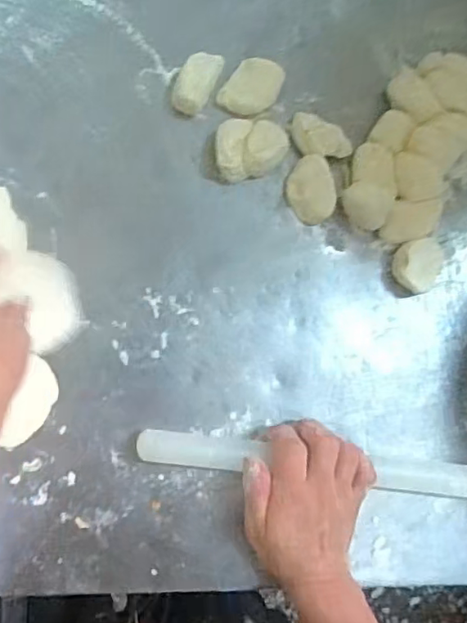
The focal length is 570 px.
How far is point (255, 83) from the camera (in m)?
0.461
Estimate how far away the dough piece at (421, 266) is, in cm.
47.6
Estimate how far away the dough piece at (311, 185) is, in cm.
47.1
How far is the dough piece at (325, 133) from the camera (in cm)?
46.6
